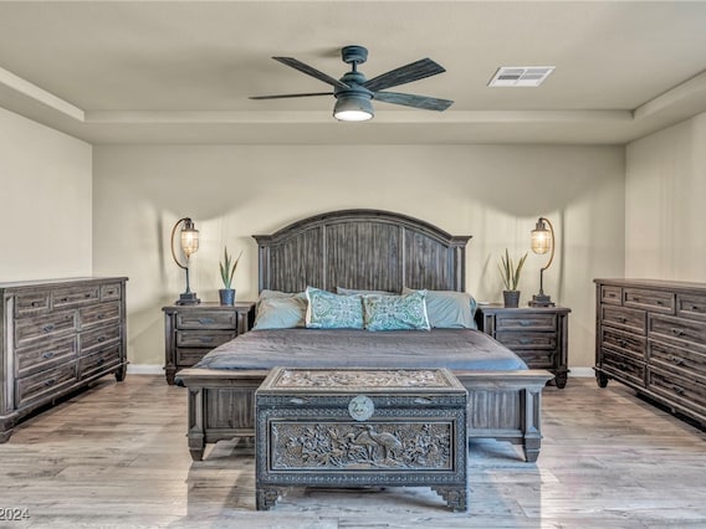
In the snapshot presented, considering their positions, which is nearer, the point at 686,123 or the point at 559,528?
the point at 559,528

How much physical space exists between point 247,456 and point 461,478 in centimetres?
147

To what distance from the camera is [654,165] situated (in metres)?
4.71

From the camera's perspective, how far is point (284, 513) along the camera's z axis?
7.84ft

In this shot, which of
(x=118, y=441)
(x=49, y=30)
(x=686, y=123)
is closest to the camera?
(x=49, y=30)

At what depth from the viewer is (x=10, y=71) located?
3.46 metres

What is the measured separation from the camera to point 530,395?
9.72 ft

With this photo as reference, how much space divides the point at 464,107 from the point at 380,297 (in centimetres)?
189

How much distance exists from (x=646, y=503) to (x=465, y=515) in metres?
1.00

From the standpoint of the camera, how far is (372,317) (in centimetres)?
411

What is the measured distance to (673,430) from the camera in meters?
3.51

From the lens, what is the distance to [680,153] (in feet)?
14.2

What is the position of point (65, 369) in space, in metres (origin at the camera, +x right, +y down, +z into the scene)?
(-2.49, 0.91, 4.03)

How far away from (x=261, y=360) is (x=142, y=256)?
291cm

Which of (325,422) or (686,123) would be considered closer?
(325,422)

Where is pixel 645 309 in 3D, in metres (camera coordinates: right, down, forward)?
(2.53, 0.39, 3.98)

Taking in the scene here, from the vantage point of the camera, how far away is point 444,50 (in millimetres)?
3046

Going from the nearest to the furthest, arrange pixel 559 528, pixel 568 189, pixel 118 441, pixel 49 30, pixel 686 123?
pixel 559 528 → pixel 49 30 → pixel 118 441 → pixel 686 123 → pixel 568 189

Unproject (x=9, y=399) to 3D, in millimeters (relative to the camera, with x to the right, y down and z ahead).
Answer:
(-2491, 977, 3380)

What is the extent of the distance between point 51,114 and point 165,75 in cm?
150

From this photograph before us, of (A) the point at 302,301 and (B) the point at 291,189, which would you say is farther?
(B) the point at 291,189

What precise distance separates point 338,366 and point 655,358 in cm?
274

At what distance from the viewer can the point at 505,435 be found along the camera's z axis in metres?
2.98
